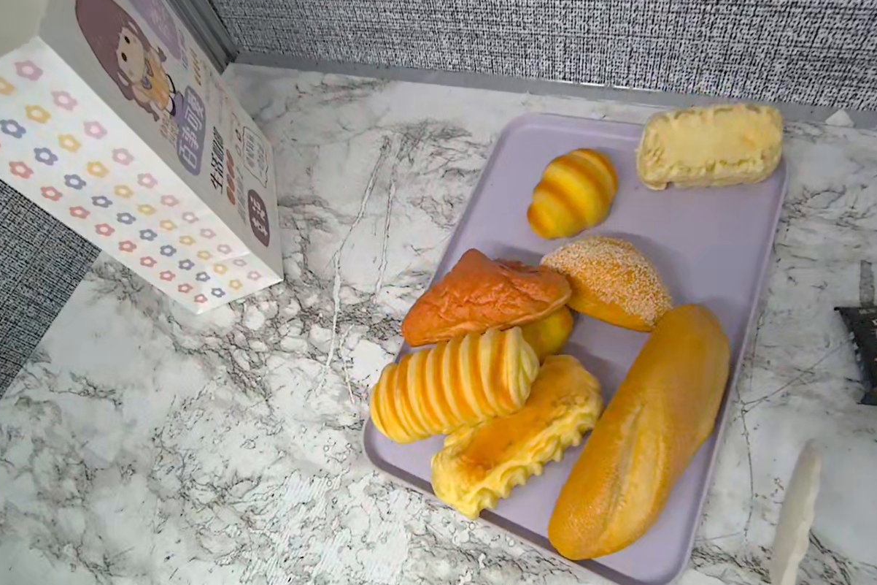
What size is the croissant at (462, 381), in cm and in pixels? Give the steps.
Real span: about 13.8 cm
Endpoints: (371, 411), (536, 358)
Span in the image = sqrt((536 - 371)^2 + (411 - 358)^2) = 173 px
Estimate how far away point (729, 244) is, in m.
0.421
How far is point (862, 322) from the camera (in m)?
0.356
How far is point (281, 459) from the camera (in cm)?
45.9
